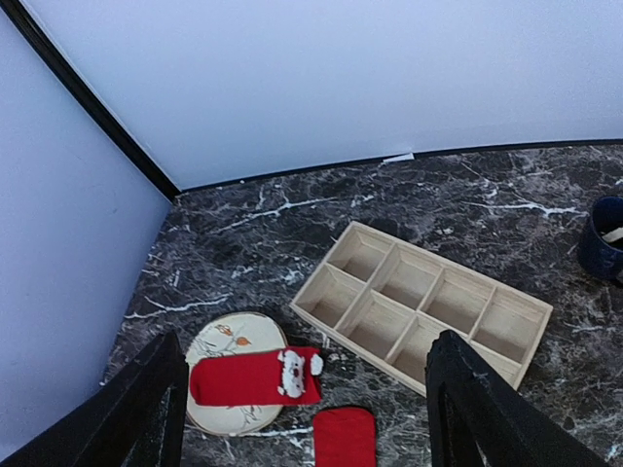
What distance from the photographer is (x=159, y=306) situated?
63.1 cm

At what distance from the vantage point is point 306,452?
373 mm

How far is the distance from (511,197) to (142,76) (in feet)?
2.388

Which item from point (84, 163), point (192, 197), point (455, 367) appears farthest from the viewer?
point (192, 197)

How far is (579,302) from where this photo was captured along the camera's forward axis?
1.098ft

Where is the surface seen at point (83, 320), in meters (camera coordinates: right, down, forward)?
(-0.478, 0.189, 0.607)

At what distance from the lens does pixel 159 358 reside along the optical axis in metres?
0.065

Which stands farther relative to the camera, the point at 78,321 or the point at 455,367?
the point at 78,321

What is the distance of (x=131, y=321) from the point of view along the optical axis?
63.8cm

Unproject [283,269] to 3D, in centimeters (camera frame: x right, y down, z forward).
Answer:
(-3.1, 5.9, 56.6)

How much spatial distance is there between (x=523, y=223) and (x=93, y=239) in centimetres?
84.4

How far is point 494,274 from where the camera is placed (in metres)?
0.413

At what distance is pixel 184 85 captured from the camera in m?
0.592

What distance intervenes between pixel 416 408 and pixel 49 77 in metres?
0.919

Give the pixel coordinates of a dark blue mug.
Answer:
[603, 238]

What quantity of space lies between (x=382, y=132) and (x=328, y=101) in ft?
0.387

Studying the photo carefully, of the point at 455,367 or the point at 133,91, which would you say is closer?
the point at 455,367

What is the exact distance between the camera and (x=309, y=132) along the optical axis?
2.100ft
